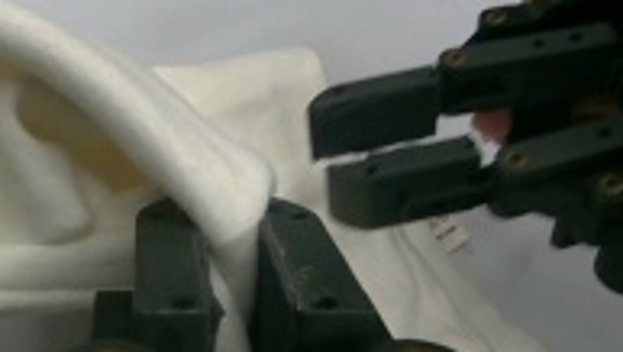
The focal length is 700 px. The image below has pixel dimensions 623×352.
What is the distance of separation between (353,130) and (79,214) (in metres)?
0.128

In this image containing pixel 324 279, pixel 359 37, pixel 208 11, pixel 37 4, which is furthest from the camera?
pixel 359 37

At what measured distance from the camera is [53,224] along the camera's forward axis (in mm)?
108

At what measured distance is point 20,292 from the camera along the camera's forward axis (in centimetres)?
10.6

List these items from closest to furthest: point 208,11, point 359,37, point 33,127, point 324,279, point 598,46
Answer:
1. point 324,279
2. point 33,127
3. point 598,46
4. point 208,11
5. point 359,37

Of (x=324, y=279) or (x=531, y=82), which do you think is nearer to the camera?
(x=324, y=279)

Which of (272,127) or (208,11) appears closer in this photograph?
(272,127)

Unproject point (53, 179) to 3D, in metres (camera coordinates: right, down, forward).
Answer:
(-0.041, 0.000, 0.107)

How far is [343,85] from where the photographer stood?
0.224m

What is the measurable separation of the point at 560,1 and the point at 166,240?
0.183 m

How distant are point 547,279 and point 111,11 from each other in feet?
0.733

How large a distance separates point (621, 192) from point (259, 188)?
114 millimetres

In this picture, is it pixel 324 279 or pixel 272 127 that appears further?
pixel 272 127

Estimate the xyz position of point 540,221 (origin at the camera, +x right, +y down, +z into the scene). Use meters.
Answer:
(0.105, 0.022, 0.360)

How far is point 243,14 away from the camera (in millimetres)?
325

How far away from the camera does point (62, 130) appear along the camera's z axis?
0.109m

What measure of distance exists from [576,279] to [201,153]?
0.932ft

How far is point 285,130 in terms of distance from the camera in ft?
0.885

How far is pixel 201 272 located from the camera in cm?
8.6

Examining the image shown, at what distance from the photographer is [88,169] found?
0.114m

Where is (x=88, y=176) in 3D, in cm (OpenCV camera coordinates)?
(-3.7, 0.0, 11.4)

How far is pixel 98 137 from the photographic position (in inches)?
4.35

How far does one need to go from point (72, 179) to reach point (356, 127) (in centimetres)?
12.7
